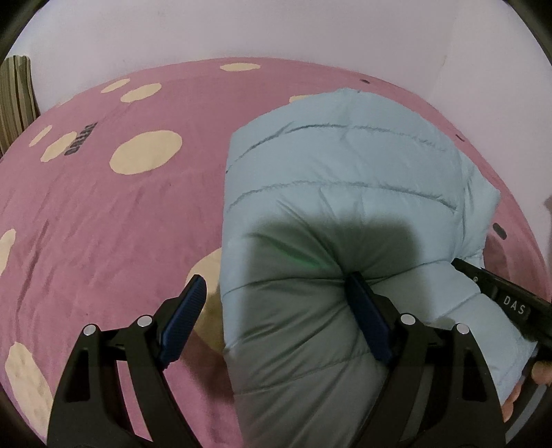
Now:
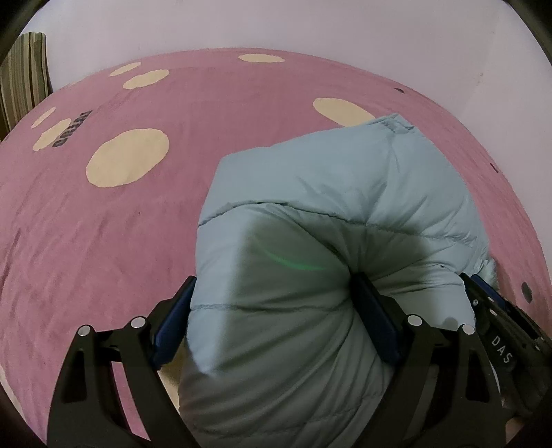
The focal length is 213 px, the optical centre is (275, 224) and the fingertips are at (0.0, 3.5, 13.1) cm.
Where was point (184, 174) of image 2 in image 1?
[199, 156]
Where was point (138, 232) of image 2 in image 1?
[171, 195]
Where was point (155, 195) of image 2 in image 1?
[180, 171]
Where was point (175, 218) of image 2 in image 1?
[200, 182]
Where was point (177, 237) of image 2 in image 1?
[203, 193]
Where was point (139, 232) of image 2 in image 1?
[172, 194]
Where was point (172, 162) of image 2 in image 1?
[188, 149]
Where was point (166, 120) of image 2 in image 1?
[172, 120]
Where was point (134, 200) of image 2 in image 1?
[163, 176]
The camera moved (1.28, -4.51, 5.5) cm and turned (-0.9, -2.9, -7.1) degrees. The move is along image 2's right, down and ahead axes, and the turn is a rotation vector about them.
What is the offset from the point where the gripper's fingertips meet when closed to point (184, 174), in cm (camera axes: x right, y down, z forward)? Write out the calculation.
In image 1: (199, 156)
Lens distortion: small
With the camera's turn undone = (199, 156) rotated by (0.9, 2.9, 7.1) degrees = (220, 145)
Shift in x = 220 - 184 = 36 px
Pixels from centre = 220 - 275 = -55 px
Depth = (focal length * move right - pixels from centre * move ahead) / shift = (213 * 1.28 - (-55) * 5.5) / 36 = (272.64 - (-302.5)) / 36 = 575.14 / 36 = 16.0 cm
Right of the camera ≈ -7.5 cm
Down from the camera ≈ -4.1 cm
From the fingertips = (right, down, depth) - fingertips = (-7.5, -4.1, 16.0) - (0.0, 3.5, 13.1) = (-7.5, -7.6, 2.9) cm
Would closing now pinch that exact spot? no
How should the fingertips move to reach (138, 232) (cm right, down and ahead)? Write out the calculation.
In image 1: (171, 195)
Lens distortion: too large to triangulate
Depth by eye ≈ 12.3 cm
Right of the camera ≈ -9.4 cm
Down from the camera ≈ 0.6 cm
From the fingertips = (right, down, depth) - fingertips = (-9.4, 0.6, 12.3) - (0.0, 3.5, 13.1) = (-9.4, -2.9, -0.8) cm
Would closing now pinch that exact spot? no
